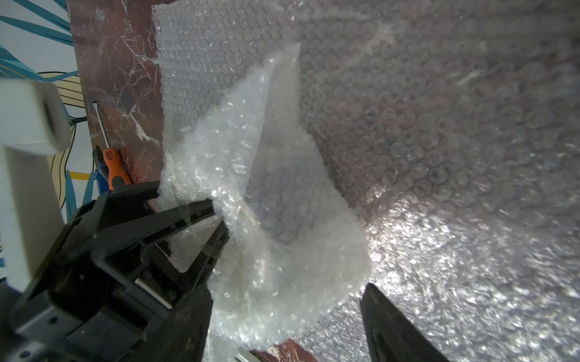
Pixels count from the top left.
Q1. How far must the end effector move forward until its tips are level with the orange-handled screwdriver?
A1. 0.255 metres

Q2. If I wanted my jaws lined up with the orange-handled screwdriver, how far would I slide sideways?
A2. left 0.294 metres

